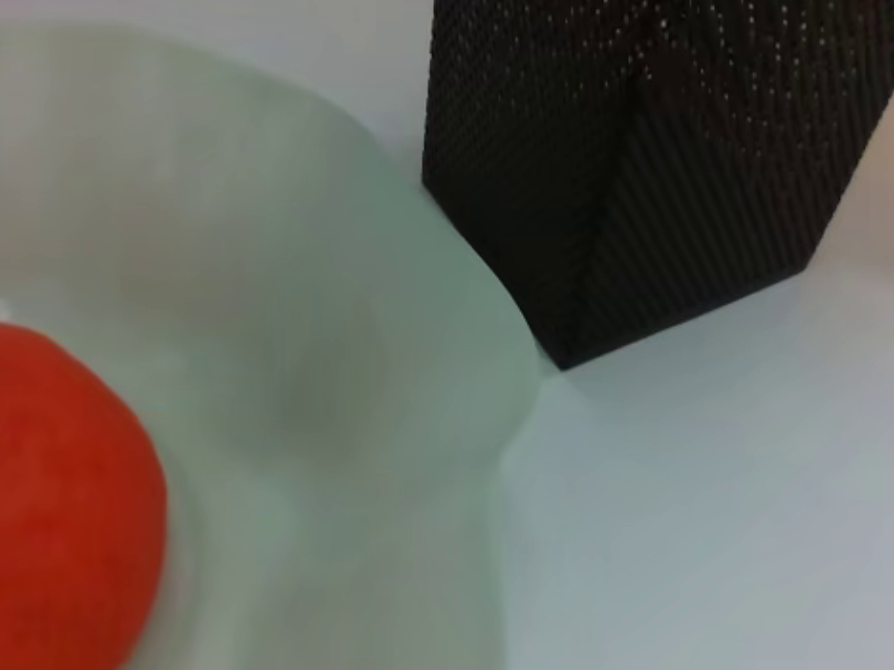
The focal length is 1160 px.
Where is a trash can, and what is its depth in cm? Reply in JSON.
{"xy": [658, 102], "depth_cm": 21.2}
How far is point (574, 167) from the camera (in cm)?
23.7
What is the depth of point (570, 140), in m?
0.234
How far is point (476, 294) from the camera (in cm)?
22.6
